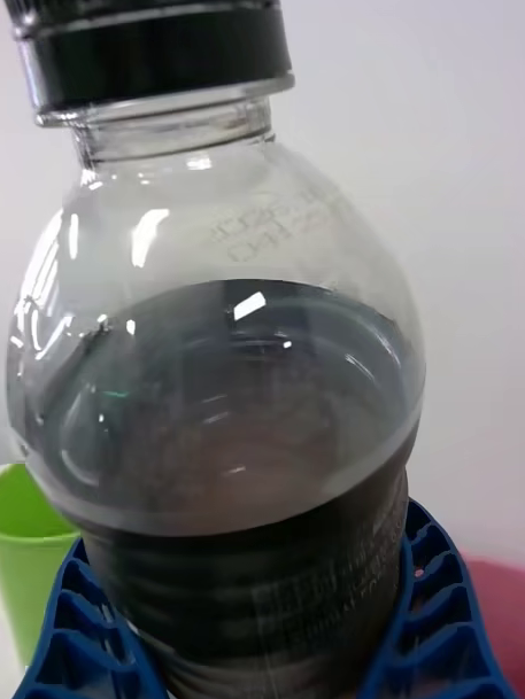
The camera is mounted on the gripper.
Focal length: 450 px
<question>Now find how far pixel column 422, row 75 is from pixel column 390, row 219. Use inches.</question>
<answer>3.7in</answer>
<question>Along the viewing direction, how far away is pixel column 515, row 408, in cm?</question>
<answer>31.7cm</answer>
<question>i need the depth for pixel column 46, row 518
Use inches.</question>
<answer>16.7in</answer>
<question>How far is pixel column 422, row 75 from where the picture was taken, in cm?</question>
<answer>29.8cm</answer>
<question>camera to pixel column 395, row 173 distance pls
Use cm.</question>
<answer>32.1cm</answer>
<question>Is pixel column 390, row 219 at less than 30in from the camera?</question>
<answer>yes</answer>
